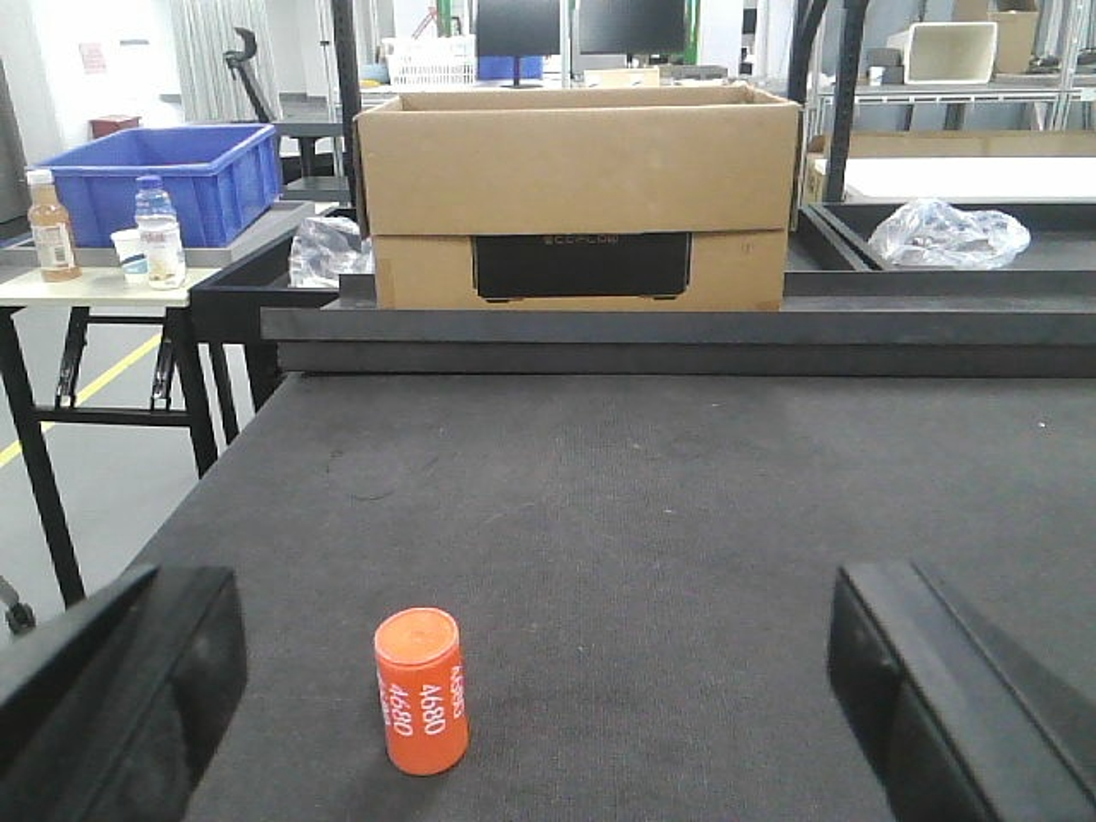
The maximum extent of the round orange container is roughly 9.0 centimeters.
For the round orange container, the width is 4.4 centimeters.
Between the round orange container and the glossy blue plastic bin at pixel (218,170), the one lying at greater depth is the glossy blue plastic bin.
